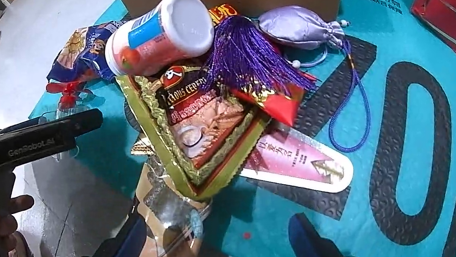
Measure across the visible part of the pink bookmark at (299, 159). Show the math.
True size ≈ 3.6 cm
Endpoints: (294, 186), (304, 134)
Apparent size = √((304 - 294)² + (186 - 134)²) = 53 px
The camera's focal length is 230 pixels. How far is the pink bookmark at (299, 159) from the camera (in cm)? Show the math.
Depth = focal length × true size / apparent size = 230 × 3.6 / 53 = 15.6 cm
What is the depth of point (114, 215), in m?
0.176
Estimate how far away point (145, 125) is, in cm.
13.2
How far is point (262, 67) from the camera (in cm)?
14.0
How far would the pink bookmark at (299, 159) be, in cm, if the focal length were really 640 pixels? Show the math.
Depth = focal length × true size / apparent size = 640 × 3.6 / 53 = 43.5 cm
